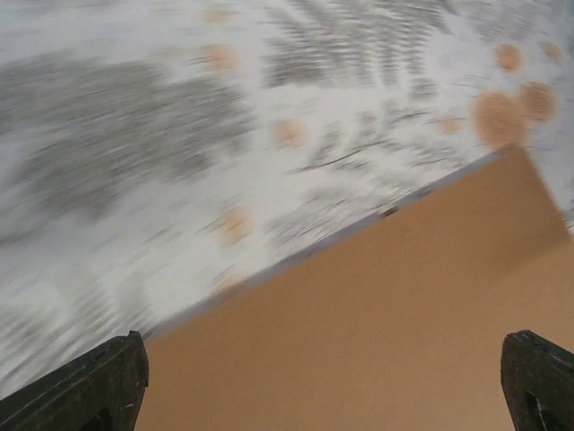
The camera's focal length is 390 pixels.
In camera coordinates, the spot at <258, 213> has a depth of 21.2 cm.
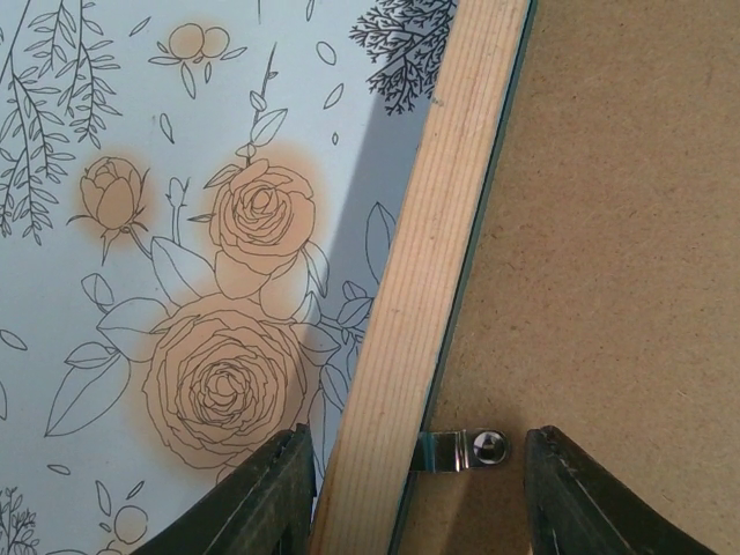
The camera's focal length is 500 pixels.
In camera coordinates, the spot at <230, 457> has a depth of 11.7 cm.
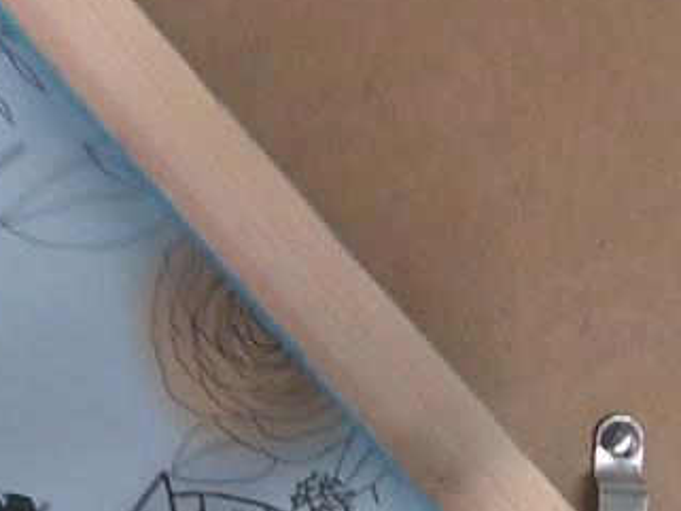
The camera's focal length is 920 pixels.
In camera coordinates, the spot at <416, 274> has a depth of 13.7 cm.
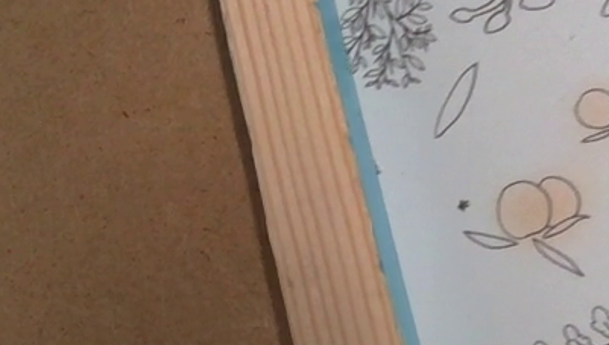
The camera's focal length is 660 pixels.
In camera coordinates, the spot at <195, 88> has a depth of 11.4 cm.
